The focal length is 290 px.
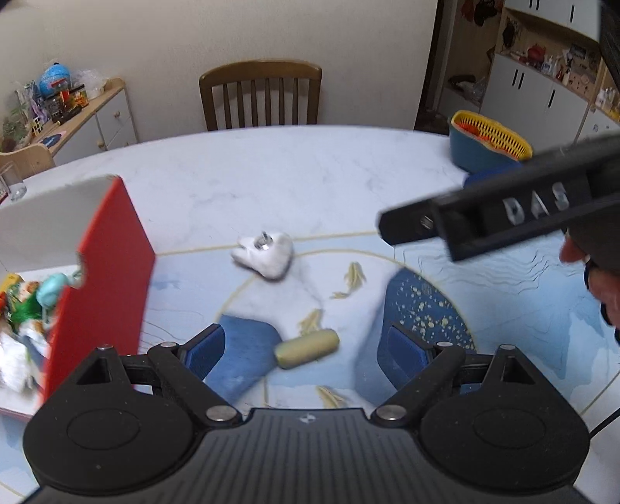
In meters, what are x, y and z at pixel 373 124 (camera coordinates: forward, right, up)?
(1.211, 0.307, 0.616)

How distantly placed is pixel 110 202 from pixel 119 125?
942 mm

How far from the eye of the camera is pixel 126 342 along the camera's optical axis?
0.200m

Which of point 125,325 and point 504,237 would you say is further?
point 125,325

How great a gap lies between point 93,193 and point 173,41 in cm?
96.7

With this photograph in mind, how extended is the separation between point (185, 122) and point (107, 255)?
1.073m

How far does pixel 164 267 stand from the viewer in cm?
28.4

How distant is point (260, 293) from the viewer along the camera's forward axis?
0.270m

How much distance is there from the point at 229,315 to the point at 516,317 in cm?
30.2

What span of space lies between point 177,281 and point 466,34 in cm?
312.3

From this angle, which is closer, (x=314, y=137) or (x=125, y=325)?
(x=125, y=325)

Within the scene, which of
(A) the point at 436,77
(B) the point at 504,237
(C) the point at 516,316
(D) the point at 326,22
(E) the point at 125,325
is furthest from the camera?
(A) the point at 436,77

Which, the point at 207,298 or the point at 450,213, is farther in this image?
the point at 207,298

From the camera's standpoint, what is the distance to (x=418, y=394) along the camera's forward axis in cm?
6.4

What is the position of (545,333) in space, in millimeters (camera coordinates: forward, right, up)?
(240, 274, -86)

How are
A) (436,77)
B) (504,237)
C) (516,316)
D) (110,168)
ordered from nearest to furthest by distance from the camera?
(504,237)
(516,316)
(110,168)
(436,77)

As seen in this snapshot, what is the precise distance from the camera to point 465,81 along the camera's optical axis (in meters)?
2.130

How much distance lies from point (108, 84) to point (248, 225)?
103.6 centimetres

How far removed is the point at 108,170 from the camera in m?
0.418

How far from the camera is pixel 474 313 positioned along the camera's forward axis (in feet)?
0.854

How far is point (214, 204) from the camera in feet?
1.161

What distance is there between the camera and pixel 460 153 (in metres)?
0.425

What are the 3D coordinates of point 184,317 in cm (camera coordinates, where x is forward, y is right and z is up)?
(24.8, -11.3, -5.5)
